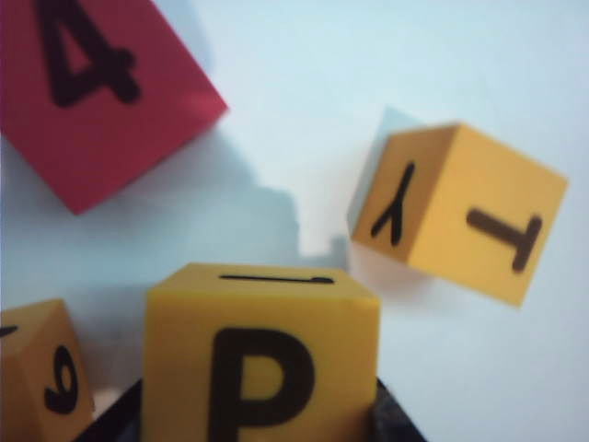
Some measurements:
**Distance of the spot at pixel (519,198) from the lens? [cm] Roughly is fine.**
Approximately 15 cm.

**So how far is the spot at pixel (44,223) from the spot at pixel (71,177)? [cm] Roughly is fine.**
Approximately 6 cm.

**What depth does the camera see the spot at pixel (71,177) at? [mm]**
Approximately 108 mm.

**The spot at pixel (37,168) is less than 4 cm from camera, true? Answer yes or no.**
No.

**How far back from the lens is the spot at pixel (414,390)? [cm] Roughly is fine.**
Approximately 21 cm.

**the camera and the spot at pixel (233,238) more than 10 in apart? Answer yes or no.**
No.

